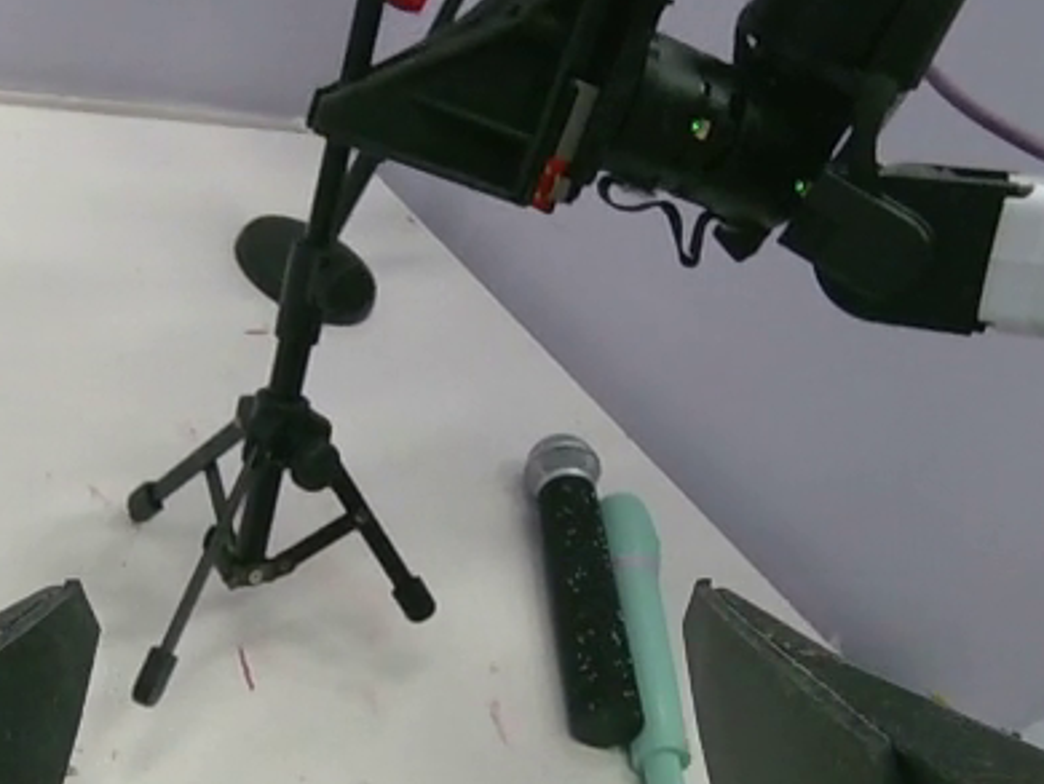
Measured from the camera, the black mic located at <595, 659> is 0.589 metres away.
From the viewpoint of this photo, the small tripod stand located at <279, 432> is 0.423 metres away.
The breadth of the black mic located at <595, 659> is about 0.042 metres.
